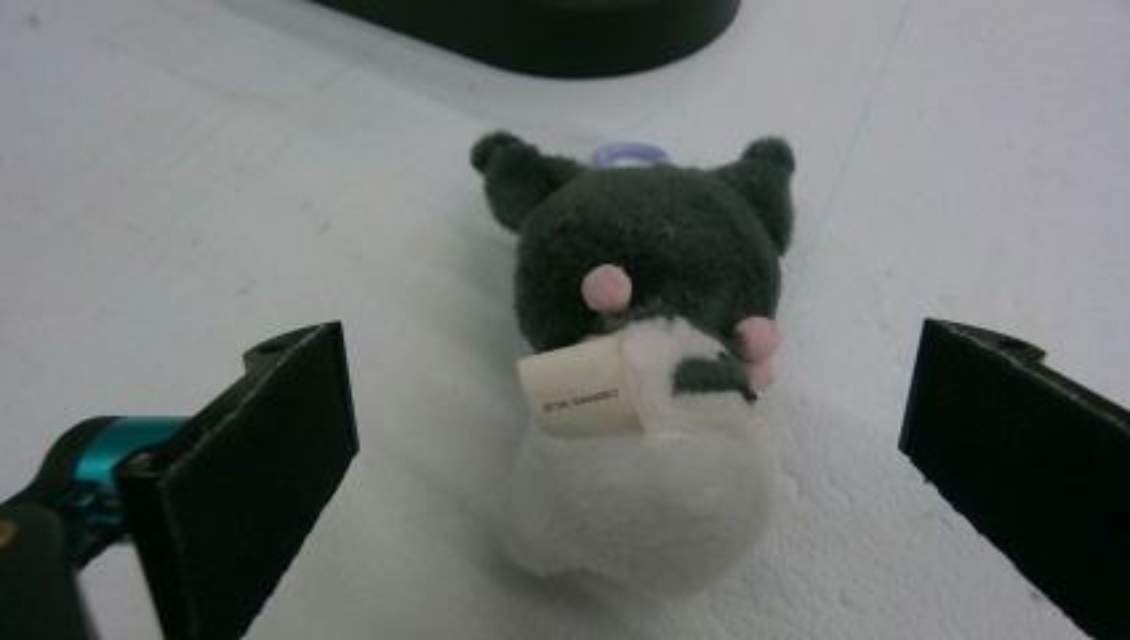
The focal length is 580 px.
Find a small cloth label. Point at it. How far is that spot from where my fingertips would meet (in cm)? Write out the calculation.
Where the fingertips would meet: at (609, 364), depth ≈ 11.2 cm
Small cloth label: at (579, 390), depth ≈ 9.5 cm
Forward = object depth − fingertip depth = 9.5 − 11.2 = -1.7 cm
Right of the fingertips ≈ -0.6 cm
Down from the fingertips ≈ 0.3 cm
Straight-line distance = √(forward² + right² + down²) = √((-1.7)² + (-0.6)² + 0.3²) = 1.8 cm
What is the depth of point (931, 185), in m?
0.202
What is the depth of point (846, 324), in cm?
17.1
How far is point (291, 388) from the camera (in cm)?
7.5
